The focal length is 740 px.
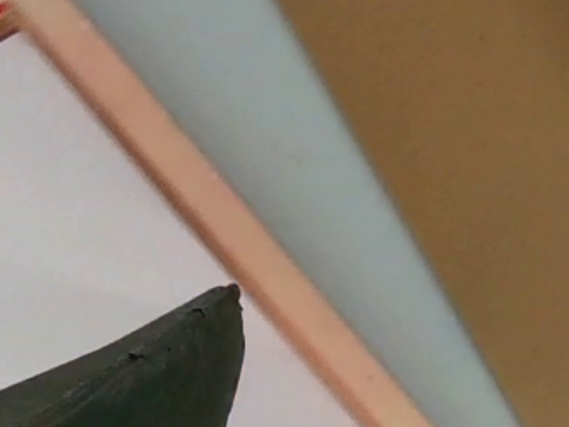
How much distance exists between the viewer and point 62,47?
11.74 inches

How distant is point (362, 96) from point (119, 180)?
0.10 metres

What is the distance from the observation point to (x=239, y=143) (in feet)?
1.02

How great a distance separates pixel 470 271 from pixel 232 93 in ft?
0.41

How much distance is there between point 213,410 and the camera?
139 millimetres

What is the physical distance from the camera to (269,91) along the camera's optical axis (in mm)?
314

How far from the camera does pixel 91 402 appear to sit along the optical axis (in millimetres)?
98

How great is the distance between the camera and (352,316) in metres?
0.31

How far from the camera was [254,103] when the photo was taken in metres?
0.31

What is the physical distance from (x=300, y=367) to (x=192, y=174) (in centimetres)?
8.8

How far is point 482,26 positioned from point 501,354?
0.15 metres

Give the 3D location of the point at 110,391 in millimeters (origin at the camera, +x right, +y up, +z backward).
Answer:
(-21, -23, -102)

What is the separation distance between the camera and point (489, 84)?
32.1 cm

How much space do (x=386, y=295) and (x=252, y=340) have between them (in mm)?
57

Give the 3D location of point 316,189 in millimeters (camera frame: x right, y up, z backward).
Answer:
(14, 10, -313)

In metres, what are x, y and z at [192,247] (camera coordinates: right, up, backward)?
(-0.034, -0.013, -0.307)

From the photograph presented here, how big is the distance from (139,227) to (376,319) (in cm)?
10.1

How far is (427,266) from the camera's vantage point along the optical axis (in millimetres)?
315
